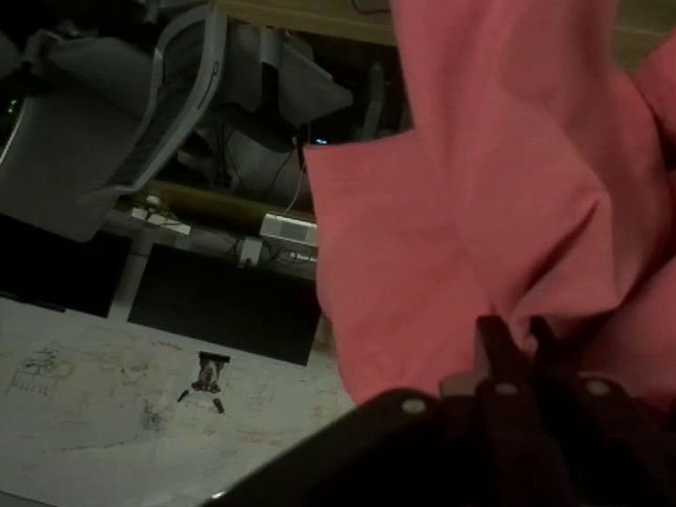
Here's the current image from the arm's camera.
From the viewpoint of this photo, the bunched cloth at column 536, row 149 is 0.148 meters away.
The z-distance from the camera to the spot at column 14, row 66 is 2.349 meters.
Seen from the camera, of the spot at column 511, row 274 and the spot at column 1, row 312 the further one is the spot at column 1, row 312.
